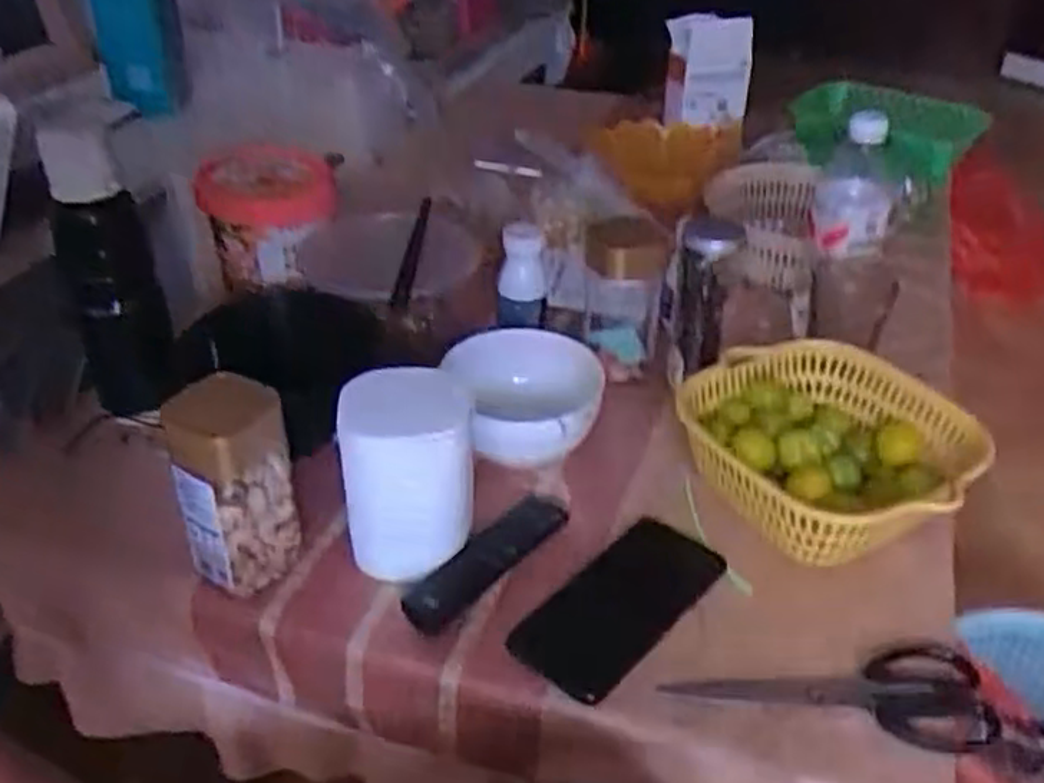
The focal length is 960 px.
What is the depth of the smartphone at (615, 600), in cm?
66.0
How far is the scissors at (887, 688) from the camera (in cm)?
60.8
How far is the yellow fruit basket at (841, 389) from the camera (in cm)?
74.2
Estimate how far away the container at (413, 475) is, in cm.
68.0
